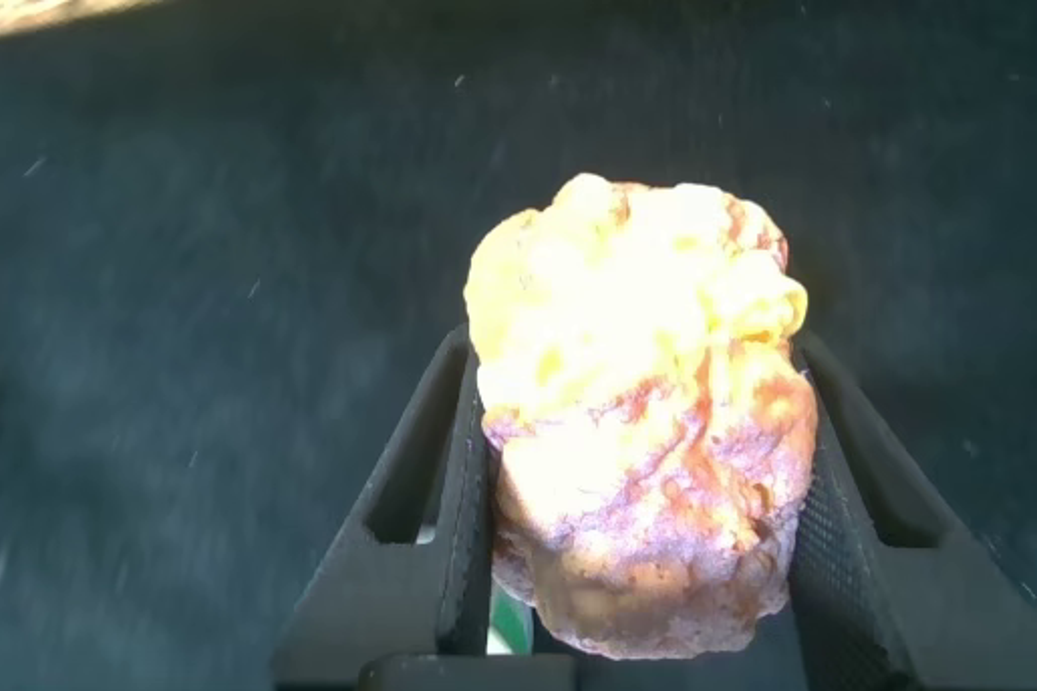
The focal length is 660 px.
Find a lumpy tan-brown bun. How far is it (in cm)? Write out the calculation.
Position in the image: (639, 305)
Edge pixels: (627, 184), (665, 658)
Apparent size = √((665 - 627)² + (658 - 184)²) = 476 px
Real size ≈ 7.2 cm
Depth = focal length × real size / apparent size = 660 × 7.2 / 476 = 10.0 cm
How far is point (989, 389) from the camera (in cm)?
17.5
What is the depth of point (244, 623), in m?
0.208
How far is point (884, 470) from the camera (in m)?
0.088
